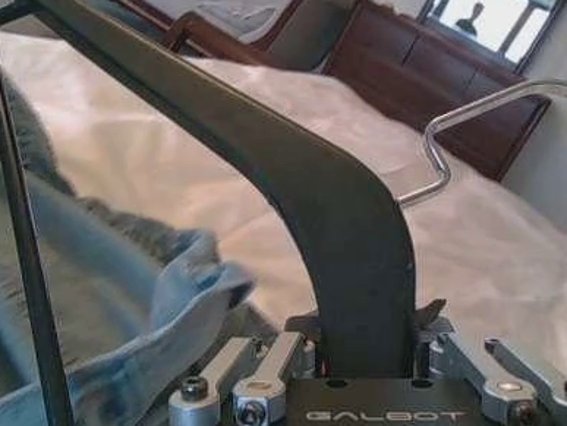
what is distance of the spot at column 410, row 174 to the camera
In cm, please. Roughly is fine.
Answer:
109 centimetres
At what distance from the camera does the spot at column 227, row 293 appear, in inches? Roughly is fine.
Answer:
11 inches
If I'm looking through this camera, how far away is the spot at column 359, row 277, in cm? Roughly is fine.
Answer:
19 centimetres
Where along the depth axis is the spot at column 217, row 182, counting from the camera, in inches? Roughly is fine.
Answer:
26 inches
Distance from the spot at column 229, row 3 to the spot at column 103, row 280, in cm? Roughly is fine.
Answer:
312 centimetres
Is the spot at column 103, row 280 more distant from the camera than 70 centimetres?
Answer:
no
